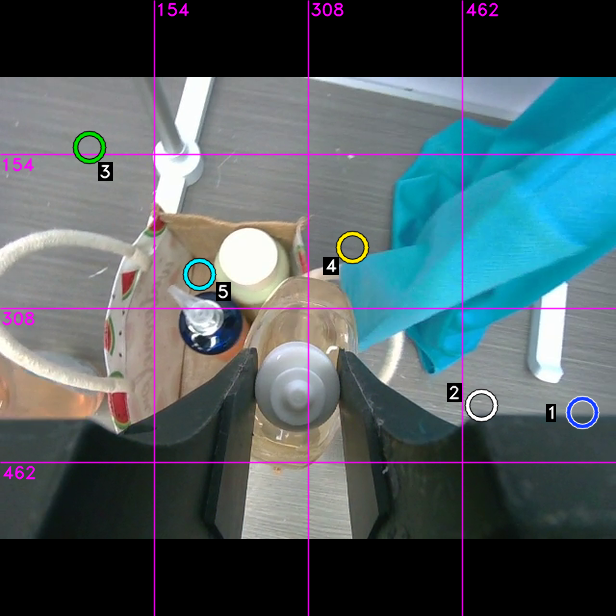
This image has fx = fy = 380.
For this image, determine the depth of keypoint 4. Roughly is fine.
0.49 metres.

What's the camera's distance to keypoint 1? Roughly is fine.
0.47 metres.

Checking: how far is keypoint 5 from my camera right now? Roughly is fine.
0.46 metres.

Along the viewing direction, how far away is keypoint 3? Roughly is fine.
0.49 metres.

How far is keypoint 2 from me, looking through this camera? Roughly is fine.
0.46 metres.

